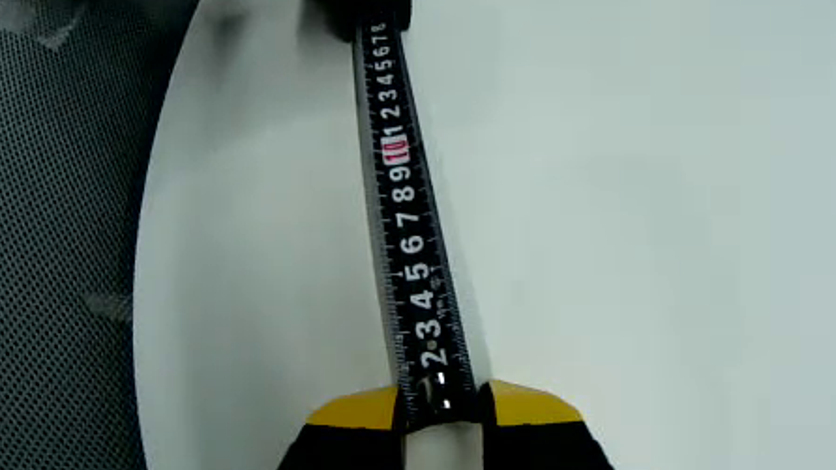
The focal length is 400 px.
**Question:** how wide the black tape measure is?
[A] 1.8 in
[B] 3.5 in
[C] 0.9 in
[D] 6.8 in
**Answer:** C

**Question:** From where this photo was taken, how far away is the black tape measure?
[A] 4.9 in
[B] 3.2 in
**Answer:** A

